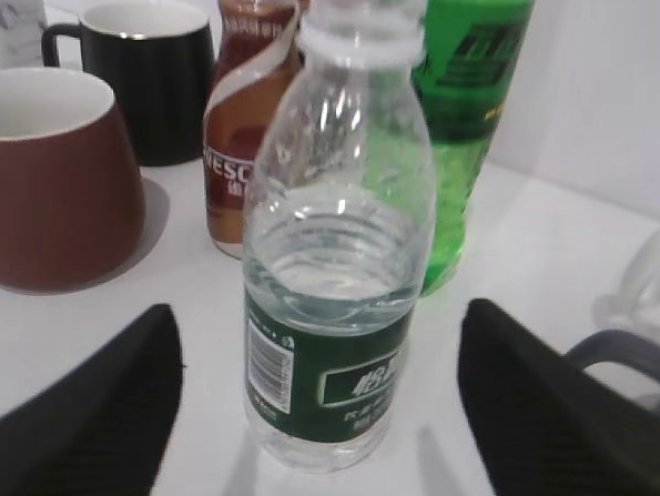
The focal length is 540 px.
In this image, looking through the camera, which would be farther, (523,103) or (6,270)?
(523,103)

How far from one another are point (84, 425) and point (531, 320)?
0.805ft

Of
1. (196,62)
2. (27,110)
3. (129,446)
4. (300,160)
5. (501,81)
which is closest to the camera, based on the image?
(129,446)

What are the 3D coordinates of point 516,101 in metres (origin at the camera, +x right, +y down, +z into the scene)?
(0.133, -0.105, 0.389)

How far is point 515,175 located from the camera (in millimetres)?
404

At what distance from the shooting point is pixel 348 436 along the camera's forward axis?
0.615 feet

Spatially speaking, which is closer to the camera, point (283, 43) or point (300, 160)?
point (300, 160)

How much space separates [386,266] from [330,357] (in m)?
0.033

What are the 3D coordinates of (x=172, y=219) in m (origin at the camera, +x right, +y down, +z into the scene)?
(-0.092, -0.017, 0.318)

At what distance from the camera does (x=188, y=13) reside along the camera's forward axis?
37.4 centimetres

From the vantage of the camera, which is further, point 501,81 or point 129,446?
point 501,81

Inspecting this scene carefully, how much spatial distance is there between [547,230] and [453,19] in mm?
190

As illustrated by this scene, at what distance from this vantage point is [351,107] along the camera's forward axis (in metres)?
0.133

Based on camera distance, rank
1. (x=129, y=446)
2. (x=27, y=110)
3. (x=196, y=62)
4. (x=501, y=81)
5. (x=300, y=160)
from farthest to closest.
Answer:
(x=196, y=62) > (x=27, y=110) > (x=501, y=81) > (x=300, y=160) > (x=129, y=446)

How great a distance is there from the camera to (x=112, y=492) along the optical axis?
0.285 ft

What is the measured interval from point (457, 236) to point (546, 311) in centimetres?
6.1

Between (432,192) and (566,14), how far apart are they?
0.850 feet

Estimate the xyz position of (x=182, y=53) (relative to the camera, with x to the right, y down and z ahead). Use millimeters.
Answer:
(-91, -120, 334)

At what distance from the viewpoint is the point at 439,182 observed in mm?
247

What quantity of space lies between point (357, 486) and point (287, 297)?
0.296ft

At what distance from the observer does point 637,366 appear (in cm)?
18.2

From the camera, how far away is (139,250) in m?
0.293

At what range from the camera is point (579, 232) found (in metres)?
0.350
